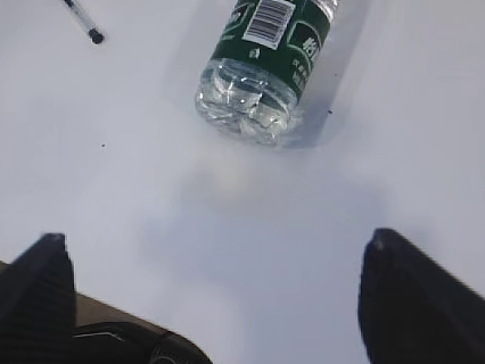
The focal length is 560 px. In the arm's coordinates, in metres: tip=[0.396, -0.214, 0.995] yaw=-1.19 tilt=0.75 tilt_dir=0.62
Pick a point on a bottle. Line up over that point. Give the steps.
Bottle: pixel (279, 27)
Where the gripper would land: (288, 277)
Gap right in the picture ≈ 0.006 m
Gap up in the picture ≈ 0.138 m
Picture right, in the arm's axes = (cos(yaw), sin(yaw)) = (cos(-1.19), sin(-1.19)) = (0.372, -0.928)
Picture up, in the arm's axes = (-sin(yaw), cos(yaw)) = (0.928, 0.372)
Move = gap right × picture right + gap up × picture up = 0.006 × (0.372, -0.928) + 0.138 × (0.928, 0.372) = (0.130, 0.046) m
Goal = tip + move = (0.396, -0.214) + (0.130, 0.046) = (0.526, -0.168) m
Distance to move = √(0.130² + 0.046²) = 0.138 m
Lined up already (within 0.02 m)? 0.138 ≥ 0.02, so no
